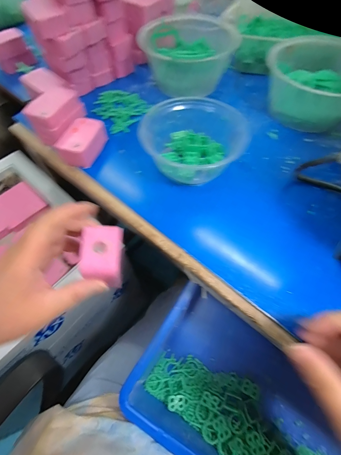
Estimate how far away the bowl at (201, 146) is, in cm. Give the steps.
Endpoints: (137, 136), (250, 136)
Real span: about 16.2 cm
Span in pixels = 250 - 137 = 113 px
Focal length: about 230 px
Distance from the camera = focal length * real span / span in pixels = 230 * 16.2 / 113 = 33.0 cm
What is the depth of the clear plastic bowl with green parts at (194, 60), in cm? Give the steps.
Endpoints: (136, 42), (240, 42)
Real span: about 19.0 cm
Span in pixels = 240 - 136 = 104 px
Distance from the camera = focal length * real span / span in pixels = 230 * 19.0 / 104 = 42.0 cm
